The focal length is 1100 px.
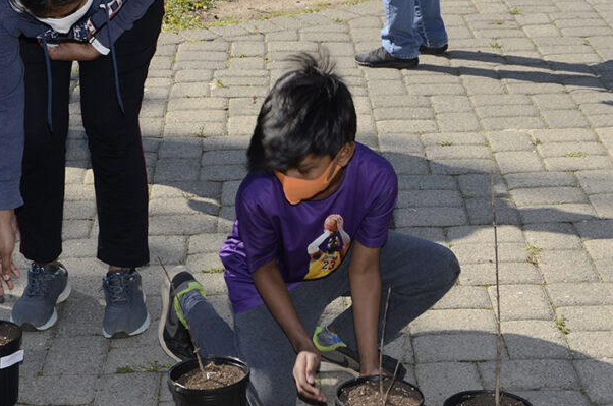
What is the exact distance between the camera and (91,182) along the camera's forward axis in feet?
19.1

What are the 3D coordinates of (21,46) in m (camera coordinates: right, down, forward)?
(-1.02, -0.56, 3.93)

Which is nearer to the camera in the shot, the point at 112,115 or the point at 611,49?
the point at 112,115

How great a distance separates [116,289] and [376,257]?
3.82 feet

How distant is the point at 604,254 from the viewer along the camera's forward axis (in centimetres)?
498

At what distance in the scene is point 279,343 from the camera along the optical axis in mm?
3947

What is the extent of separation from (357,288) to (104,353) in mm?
1119

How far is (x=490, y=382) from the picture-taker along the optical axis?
4.10 meters

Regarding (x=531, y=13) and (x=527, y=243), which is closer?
(x=527, y=243)

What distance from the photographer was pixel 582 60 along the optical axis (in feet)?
24.5

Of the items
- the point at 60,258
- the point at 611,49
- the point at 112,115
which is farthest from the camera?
the point at 611,49

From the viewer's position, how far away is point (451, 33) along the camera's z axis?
26.5 ft

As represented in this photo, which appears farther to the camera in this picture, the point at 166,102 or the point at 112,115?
the point at 166,102

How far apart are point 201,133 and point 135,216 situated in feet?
6.86

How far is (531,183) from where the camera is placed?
5.70 metres

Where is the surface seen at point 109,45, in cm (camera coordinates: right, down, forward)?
(-69, -55, 384)

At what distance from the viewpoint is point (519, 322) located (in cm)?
448

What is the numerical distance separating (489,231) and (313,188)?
6.23 feet

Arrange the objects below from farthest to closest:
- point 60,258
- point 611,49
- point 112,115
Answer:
point 611,49
point 60,258
point 112,115

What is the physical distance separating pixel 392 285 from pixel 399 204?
1.44 meters

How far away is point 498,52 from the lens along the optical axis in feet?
25.1

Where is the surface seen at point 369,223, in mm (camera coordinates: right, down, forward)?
(216, 71, 3807)

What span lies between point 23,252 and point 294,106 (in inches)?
65.8
